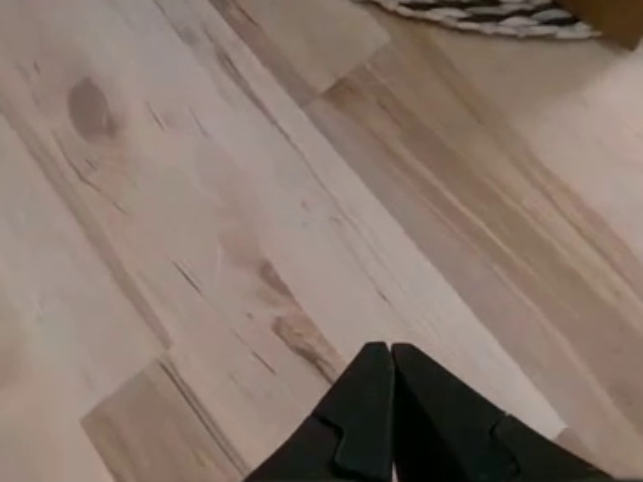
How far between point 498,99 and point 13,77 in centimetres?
19.9

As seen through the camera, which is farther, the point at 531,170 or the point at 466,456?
the point at 531,170

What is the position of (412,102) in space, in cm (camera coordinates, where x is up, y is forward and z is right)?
(5.0, 20.8, 3.4)

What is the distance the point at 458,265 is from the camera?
18.9cm

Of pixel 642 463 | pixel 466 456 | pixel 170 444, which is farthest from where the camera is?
pixel 170 444

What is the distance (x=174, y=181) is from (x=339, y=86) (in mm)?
72

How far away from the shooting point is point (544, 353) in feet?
0.579

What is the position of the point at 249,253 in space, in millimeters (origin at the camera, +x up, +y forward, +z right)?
(-5, 205, -25)

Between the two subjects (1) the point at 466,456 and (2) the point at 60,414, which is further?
(2) the point at 60,414

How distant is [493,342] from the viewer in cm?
18.0

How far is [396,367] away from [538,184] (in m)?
0.125

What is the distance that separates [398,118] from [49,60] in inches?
5.90

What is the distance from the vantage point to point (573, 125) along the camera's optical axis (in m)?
0.194

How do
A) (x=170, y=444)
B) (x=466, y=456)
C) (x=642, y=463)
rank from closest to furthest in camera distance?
(x=466, y=456) → (x=642, y=463) → (x=170, y=444)

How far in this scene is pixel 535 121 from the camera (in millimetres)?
197

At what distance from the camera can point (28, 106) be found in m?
0.240

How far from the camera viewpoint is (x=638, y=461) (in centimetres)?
16.3

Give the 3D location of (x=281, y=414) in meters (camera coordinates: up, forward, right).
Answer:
(-0.058, 0.186, -0.013)

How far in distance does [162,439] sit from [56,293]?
0.069 metres

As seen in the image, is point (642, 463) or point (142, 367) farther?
point (142, 367)

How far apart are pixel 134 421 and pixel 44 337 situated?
0.048m

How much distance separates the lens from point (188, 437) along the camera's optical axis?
0.191 meters

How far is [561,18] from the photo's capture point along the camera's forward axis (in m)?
0.201
